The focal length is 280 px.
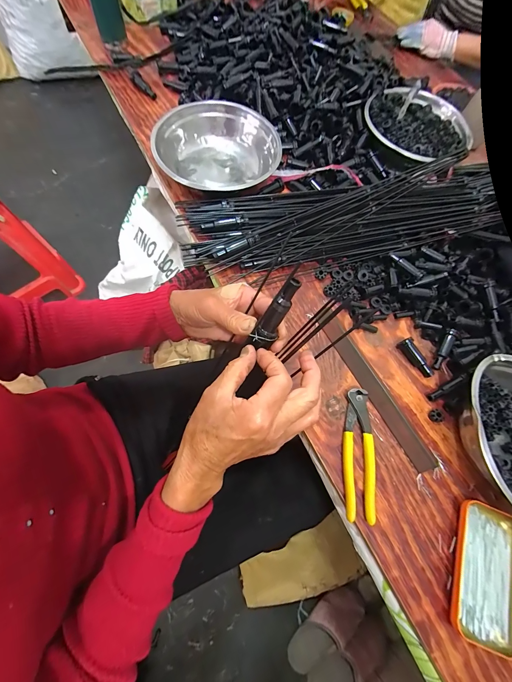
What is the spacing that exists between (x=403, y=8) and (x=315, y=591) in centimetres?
262.0

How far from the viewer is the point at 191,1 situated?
29.59 inches

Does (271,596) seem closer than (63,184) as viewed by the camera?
Yes

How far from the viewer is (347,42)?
676 millimetres

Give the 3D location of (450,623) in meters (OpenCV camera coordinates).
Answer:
(0.228, 0.330, 0.333)

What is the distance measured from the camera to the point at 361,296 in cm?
48.1

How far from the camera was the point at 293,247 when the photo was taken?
0.473 meters

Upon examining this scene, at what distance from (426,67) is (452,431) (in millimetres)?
1113

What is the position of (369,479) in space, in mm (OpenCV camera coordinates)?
(148, 180, 369)

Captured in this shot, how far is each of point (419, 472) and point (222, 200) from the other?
0.511 meters

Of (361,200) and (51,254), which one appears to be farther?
(51,254)

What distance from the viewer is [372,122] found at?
58.8 centimetres

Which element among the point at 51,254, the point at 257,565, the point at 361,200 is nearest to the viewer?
the point at 361,200

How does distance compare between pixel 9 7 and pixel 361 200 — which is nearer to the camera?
pixel 361 200

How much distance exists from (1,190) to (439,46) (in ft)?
6.528

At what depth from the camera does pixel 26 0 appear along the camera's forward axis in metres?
1.534

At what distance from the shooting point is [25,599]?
0.187 m

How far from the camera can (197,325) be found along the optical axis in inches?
12.95

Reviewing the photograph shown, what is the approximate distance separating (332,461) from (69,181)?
75.69 inches

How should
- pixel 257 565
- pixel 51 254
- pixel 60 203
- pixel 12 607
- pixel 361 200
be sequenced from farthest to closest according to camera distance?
pixel 60 203, pixel 51 254, pixel 257 565, pixel 361 200, pixel 12 607

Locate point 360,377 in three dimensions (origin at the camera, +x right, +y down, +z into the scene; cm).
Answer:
(15.7, 5.4, 42.6)

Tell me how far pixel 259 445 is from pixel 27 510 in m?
0.183

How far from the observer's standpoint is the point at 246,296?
0.323 m
